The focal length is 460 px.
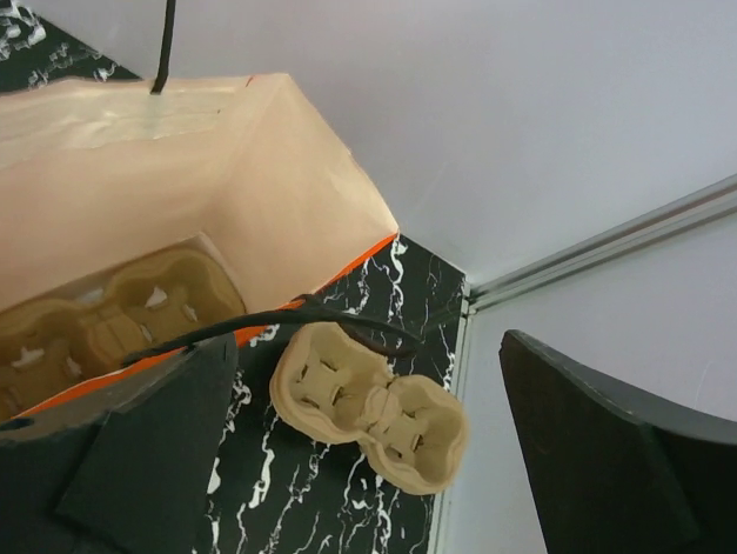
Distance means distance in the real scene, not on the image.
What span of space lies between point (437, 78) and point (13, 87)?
395 mm

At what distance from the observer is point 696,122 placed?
1.331 feet

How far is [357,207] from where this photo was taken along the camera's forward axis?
275 millimetres

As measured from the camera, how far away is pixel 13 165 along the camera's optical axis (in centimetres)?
20.8

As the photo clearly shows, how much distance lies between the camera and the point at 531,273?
624mm

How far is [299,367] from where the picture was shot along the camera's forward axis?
42.3 cm

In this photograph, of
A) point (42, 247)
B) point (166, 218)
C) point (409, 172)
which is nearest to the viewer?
point (42, 247)

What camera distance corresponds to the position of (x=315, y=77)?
456 mm

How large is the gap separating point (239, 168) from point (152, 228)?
0.09m

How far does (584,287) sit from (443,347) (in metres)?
0.19

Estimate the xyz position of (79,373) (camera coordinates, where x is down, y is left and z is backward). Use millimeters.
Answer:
(77, 232, -368)

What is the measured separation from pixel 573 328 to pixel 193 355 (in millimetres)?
519

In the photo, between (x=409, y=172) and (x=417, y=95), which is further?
(x=409, y=172)

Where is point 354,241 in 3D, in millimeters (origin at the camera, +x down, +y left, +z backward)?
(-22, 9, -284)

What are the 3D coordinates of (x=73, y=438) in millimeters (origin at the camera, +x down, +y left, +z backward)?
(24, 45, -69)

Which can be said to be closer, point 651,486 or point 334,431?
point 651,486

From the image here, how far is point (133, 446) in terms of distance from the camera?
8.5cm

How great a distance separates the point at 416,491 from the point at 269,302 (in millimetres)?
235

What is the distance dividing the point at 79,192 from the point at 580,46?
383 millimetres

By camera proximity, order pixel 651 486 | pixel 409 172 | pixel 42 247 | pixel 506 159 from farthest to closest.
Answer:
pixel 409 172, pixel 506 159, pixel 42 247, pixel 651 486

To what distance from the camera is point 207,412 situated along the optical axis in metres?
0.12

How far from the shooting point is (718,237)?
44.8 cm
